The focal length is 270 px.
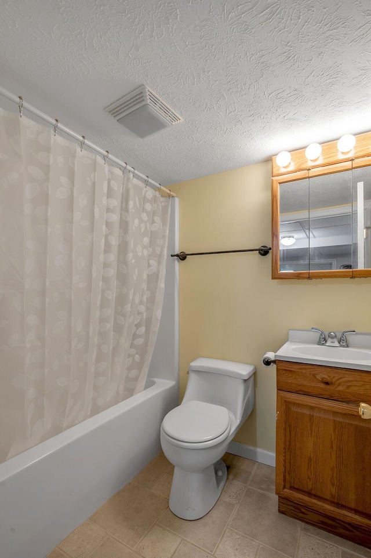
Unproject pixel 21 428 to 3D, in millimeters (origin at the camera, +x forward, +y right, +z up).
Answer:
(1234, -749, -686)

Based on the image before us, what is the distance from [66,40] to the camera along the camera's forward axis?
101 centimetres

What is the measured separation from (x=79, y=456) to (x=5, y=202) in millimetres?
1274

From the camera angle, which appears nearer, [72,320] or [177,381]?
[72,320]

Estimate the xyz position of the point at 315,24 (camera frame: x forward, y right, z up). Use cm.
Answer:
(95, 45, 89)

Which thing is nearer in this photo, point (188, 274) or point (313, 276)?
point (313, 276)

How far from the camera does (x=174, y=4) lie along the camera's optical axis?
881 millimetres

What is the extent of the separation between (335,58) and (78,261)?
1.46 metres

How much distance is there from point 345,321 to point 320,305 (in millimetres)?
165

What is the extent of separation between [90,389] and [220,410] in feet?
2.58

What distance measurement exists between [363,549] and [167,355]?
156 centimetres

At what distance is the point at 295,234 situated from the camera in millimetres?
1781

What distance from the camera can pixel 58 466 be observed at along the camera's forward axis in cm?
128

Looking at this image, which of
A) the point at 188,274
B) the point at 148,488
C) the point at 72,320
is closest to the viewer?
the point at 72,320

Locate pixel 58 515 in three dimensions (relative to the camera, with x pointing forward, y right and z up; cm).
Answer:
(128, -60, -112)

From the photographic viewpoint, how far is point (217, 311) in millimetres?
2125

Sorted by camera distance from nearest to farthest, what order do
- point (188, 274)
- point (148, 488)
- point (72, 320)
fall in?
point (72, 320), point (148, 488), point (188, 274)

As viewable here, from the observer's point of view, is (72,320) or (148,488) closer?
(72,320)

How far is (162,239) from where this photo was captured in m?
2.10

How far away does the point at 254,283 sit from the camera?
77.7 inches

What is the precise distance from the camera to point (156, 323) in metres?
2.04

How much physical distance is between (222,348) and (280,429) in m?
0.74

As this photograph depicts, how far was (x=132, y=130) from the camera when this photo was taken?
1.51 metres
